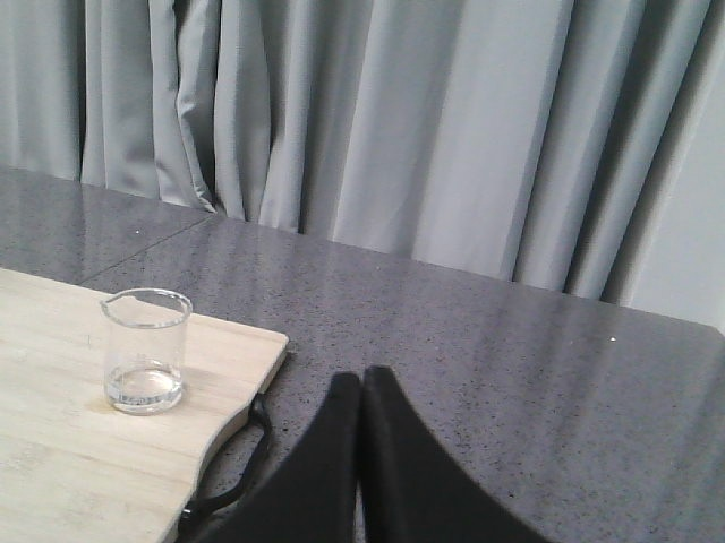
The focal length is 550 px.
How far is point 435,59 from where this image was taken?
685 millimetres

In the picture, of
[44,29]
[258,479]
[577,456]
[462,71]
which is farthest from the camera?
[44,29]

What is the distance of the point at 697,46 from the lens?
628 millimetres

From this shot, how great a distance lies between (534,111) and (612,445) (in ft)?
1.284

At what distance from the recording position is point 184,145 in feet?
2.429

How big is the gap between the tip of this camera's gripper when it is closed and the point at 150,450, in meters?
0.227

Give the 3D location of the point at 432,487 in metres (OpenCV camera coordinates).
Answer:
(0.009, 0.030, 0.073)

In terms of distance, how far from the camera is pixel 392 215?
74.2cm

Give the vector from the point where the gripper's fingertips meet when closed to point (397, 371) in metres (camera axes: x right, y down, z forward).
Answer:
(0.024, 0.061, 0.342)

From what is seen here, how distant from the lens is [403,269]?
2.284 ft

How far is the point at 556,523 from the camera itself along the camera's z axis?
0.328 meters

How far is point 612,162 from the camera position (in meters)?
0.696

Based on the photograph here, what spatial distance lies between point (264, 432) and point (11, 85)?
703 millimetres

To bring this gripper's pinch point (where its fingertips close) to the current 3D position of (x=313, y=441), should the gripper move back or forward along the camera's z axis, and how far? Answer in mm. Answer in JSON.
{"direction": "back", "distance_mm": 32}

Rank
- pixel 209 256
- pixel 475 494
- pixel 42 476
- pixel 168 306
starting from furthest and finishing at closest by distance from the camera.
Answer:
pixel 209 256 → pixel 168 306 → pixel 42 476 → pixel 475 494

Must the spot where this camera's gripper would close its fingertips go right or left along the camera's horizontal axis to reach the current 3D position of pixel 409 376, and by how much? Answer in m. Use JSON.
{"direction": "right", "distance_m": 0.034}

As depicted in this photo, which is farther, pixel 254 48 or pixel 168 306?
pixel 254 48

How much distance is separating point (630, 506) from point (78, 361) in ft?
1.197

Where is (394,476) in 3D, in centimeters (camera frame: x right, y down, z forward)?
(0.4, 2.9, 7.5)

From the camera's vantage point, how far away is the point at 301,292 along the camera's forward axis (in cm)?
57.7

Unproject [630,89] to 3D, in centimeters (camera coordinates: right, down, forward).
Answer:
(31.1, -20.0, 66.1)

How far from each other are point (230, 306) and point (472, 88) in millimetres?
396

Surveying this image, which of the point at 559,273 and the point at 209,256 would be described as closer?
the point at 209,256

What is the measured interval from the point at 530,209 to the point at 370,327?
30.2 cm

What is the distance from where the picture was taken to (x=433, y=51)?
0.681m

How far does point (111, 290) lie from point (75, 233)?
154 mm
